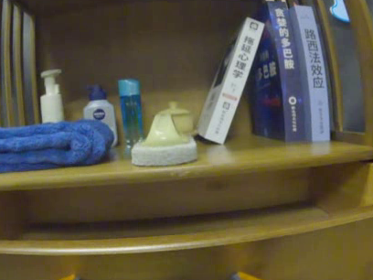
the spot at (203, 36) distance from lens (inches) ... 25.4
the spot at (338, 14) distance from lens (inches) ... 28.4
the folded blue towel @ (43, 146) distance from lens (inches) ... 12.9
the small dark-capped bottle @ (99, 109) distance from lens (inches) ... 21.9
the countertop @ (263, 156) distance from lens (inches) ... 13.2
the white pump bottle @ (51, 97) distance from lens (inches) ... 21.0
